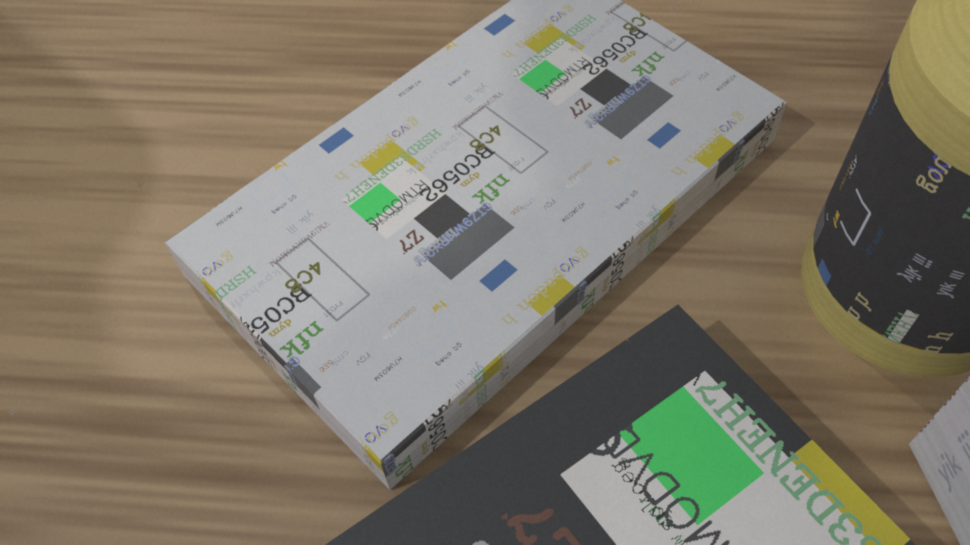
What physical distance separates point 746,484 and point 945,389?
8.1 cm

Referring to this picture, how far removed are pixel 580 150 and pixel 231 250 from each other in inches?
4.56

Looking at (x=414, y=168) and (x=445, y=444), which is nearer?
(x=445, y=444)

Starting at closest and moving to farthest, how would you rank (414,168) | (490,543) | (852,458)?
(490,543), (852,458), (414,168)

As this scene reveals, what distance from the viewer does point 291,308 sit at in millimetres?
273

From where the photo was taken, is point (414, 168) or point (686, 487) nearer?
point (686, 487)

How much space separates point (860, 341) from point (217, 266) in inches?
7.72

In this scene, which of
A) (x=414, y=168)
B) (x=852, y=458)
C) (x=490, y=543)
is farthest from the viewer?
(x=414, y=168)

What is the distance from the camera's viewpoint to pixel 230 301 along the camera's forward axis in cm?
27.5

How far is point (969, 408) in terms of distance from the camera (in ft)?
0.76

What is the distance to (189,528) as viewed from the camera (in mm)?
260

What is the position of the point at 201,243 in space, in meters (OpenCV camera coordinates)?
(-0.088, -0.009, 0.287)

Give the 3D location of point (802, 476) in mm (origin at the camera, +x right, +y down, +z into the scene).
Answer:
(82, 53, 239)

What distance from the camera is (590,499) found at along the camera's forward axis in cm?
23.7

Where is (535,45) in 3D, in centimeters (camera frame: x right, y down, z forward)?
(1.8, -8.1, 33.0)

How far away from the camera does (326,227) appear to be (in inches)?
11.38

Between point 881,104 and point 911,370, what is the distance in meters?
0.09

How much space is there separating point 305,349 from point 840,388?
159 mm

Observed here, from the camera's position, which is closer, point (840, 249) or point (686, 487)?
point (686, 487)

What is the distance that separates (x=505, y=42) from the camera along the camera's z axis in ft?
1.09

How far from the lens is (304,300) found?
275mm

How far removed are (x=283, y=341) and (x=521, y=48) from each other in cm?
13.8

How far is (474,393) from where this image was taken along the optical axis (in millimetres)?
265
